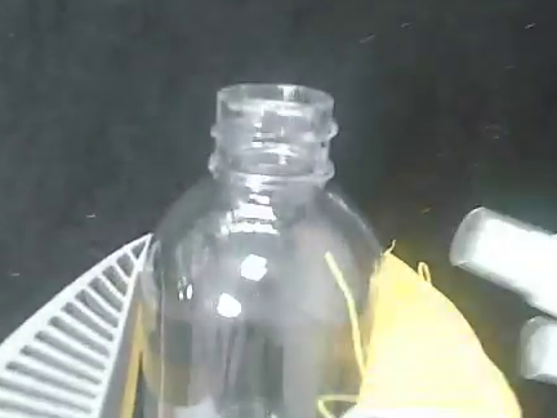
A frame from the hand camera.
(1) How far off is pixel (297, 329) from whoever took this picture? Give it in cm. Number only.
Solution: 10.0
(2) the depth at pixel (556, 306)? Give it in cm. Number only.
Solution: 17.2
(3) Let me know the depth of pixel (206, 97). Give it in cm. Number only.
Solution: 17.6
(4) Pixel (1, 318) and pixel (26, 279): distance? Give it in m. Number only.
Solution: 0.015
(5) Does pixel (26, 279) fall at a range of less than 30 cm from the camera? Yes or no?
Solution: Yes.
